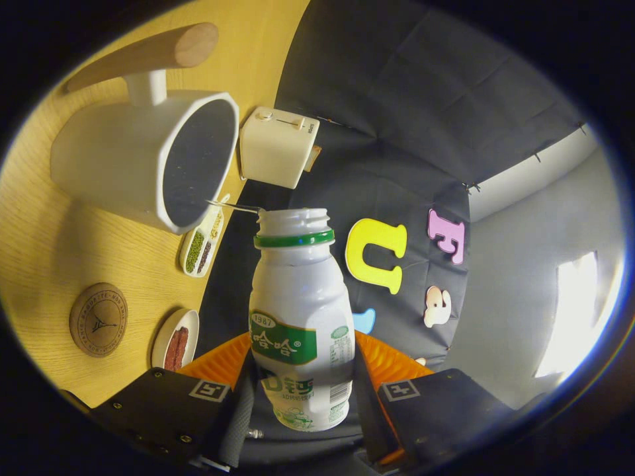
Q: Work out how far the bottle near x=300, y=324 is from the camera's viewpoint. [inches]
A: The bottle near x=300, y=324 sits about 3.4in away.
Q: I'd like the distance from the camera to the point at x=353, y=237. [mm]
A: Approximately 857mm.
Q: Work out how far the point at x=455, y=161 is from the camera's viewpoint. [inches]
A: The depth is 38.1in.
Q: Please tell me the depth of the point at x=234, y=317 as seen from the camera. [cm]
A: Roughly 65.0cm from the viewpoint.
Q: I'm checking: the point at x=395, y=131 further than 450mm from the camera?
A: yes
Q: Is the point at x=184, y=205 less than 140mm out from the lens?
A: yes
